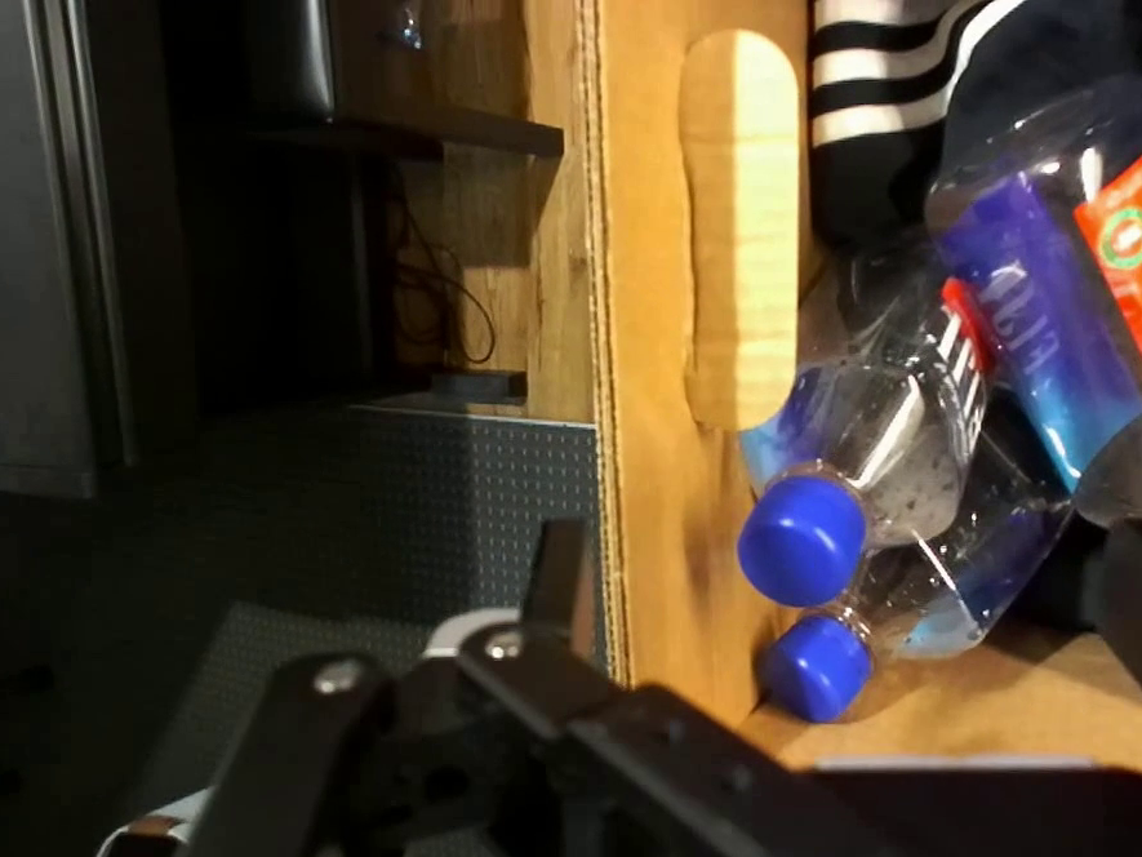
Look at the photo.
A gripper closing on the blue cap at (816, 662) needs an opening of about 33 millimeters.
